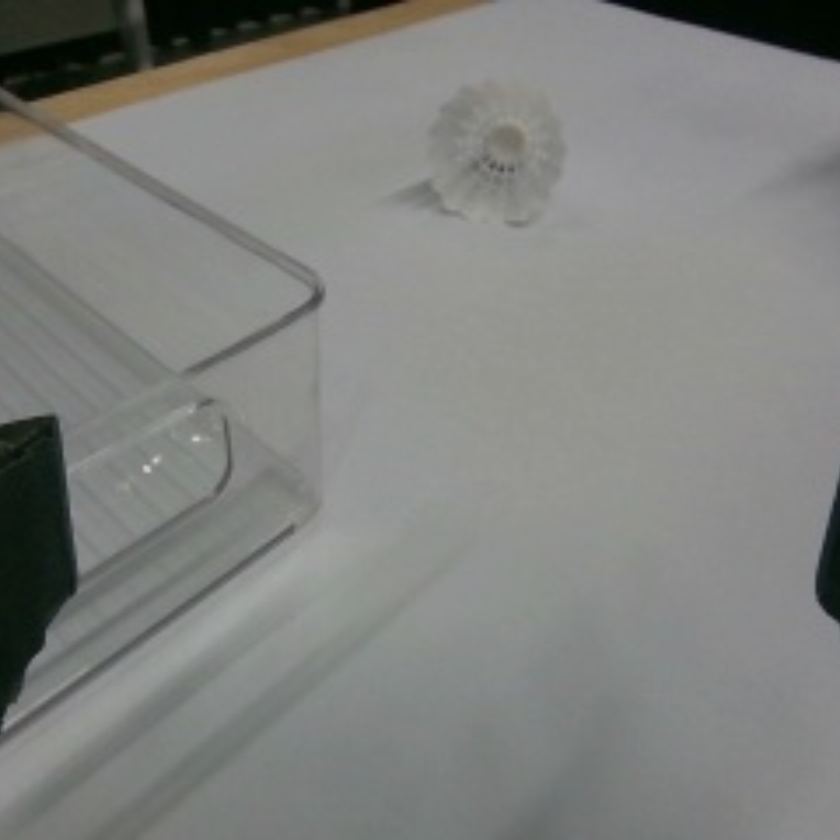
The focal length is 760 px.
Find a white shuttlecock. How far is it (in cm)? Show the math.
Location: (495, 131)
Edges: (497, 82), (497, 222)
Apparent span = 222 - 82 = 140 px
Actual span ≈ 6.1 cm
Depth = focal length · actual span / apparent span = 760 · 6.1 / 140 = 33.1 cm
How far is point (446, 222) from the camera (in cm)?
35.0
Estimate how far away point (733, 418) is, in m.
0.263
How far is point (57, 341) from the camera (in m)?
0.278
